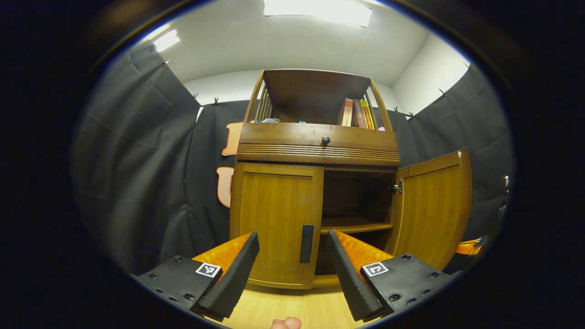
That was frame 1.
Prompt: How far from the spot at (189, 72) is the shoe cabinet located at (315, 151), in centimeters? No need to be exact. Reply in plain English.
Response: The distance of the shoe cabinet located at (315, 151) from the spot at (189, 72) is about 346 cm.

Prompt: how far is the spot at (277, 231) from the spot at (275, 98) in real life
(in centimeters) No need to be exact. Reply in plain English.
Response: Between the spot at (275, 98) and the spot at (277, 231), the distance is 90 cm.

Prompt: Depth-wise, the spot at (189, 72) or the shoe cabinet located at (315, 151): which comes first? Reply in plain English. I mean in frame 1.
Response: Between the shoe cabinet located at (315, 151) and the spot at (189, 72), the nearer to the camera turns out to be the shoe cabinet located at (315, 151).

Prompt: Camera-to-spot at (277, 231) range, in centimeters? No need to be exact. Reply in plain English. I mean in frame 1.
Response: The image puts the spot at (277, 231) at a depth of 40 cm.

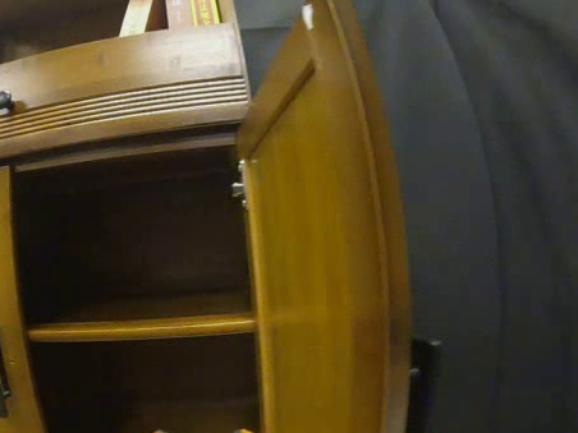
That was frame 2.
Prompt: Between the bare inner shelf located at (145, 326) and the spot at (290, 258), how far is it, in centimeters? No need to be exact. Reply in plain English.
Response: Measured point to point, the spot at (290, 258) and the bare inner shelf located at (145, 326) are 24 cm apart.

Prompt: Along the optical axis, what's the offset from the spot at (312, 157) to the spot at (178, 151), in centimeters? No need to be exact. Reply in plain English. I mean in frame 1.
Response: Relative to the spot at (312, 157), the spot at (178, 151) is further back by 42 cm.

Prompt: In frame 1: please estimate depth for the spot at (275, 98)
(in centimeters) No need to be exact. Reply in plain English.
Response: The spot at (275, 98) is at a depth of 89 cm.

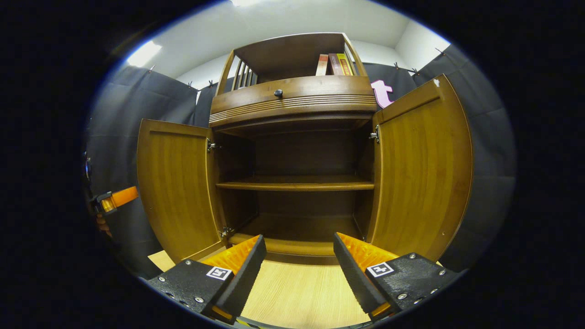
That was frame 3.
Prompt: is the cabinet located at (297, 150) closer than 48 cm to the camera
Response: no

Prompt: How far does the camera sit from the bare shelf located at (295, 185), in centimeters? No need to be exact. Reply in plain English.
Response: The bare shelf located at (295, 185) sits 45 cm from the camera.

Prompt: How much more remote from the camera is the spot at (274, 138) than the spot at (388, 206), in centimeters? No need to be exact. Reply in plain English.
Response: From the viewpoint, the spot at (274, 138) is farther than the spot at (388, 206) by approximately 50 cm.

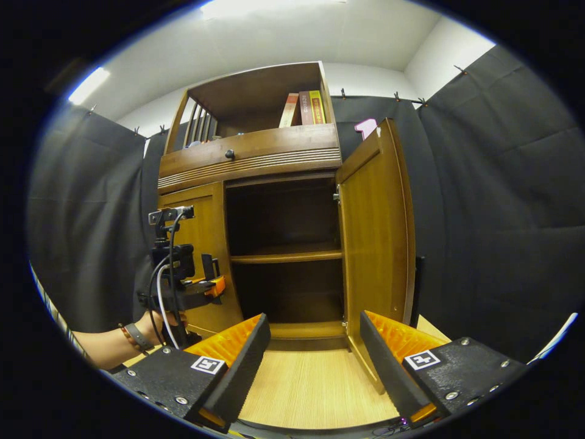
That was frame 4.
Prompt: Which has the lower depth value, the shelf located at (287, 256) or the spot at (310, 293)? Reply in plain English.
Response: Of the spot at (310, 293) and the shelf located at (287, 256), the one nearer the lens is the shelf located at (287, 256).

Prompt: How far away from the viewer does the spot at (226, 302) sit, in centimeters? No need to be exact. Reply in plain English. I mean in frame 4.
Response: The camera is separated from the spot at (226, 302) by 47 cm.

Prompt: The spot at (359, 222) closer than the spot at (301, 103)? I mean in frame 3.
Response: no

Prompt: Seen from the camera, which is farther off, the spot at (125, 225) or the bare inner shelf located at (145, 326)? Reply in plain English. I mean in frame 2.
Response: As for the spot at (125, 225) and the bare inner shelf located at (145, 326), the farther away is the spot at (125, 225).

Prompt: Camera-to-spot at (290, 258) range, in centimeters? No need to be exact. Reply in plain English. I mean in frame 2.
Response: The estimated depth of the spot at (290, 258) from the camera is 28 cm.

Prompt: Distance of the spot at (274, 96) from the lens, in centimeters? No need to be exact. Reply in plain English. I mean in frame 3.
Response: The distance between the lens and the spot at (274, 96) is 41 cm.

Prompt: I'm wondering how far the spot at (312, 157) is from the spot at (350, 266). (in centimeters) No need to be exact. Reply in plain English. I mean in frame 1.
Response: The vector from the spot at (350, 266) to the spot at (312, 157) has a length of 40 cm.

